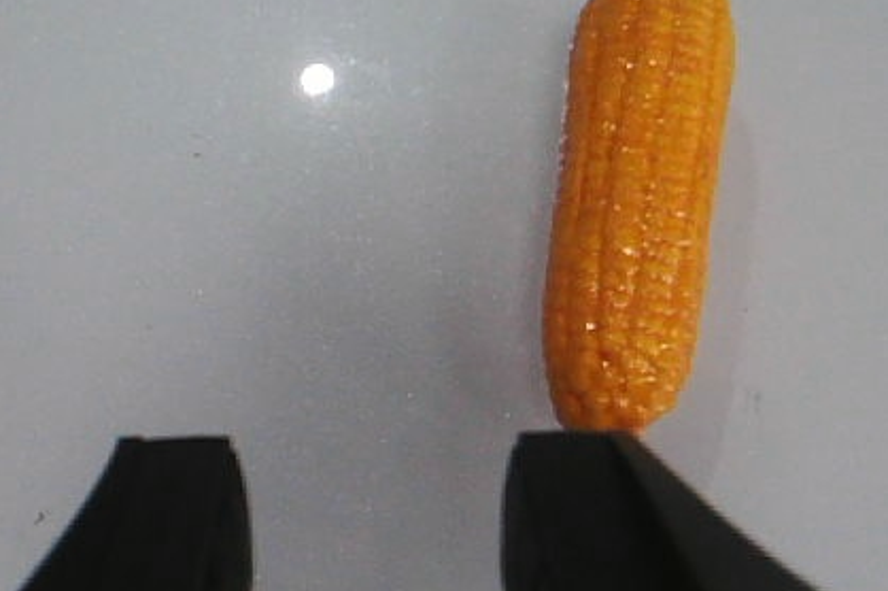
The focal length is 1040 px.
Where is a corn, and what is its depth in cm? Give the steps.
Pixel: (651, 62)
Edges: (560, 191), (712, 208)
Size in pixels = √((712 - 560)² + (208 - 191)²) = 153 px
Actual size ≈ 3.8 cm
Distance = focal length · actual size / size in pixels = 1040 · 3.8 / 153 = 25.8 cm
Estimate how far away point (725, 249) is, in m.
0.299
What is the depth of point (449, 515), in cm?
28.2
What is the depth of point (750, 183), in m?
0.305
